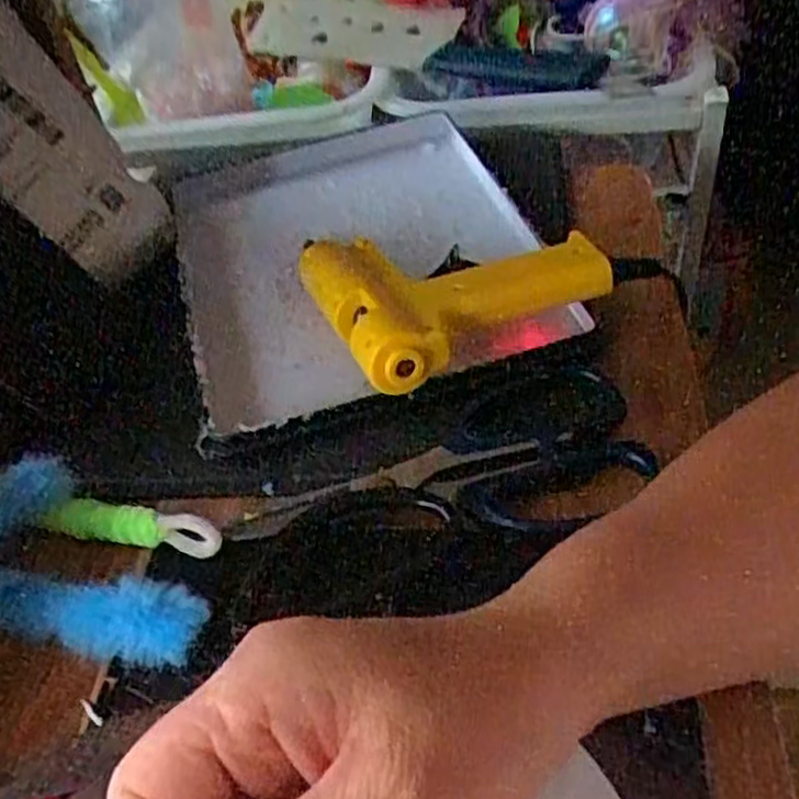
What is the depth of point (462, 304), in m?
0.383
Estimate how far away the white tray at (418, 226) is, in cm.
46.7
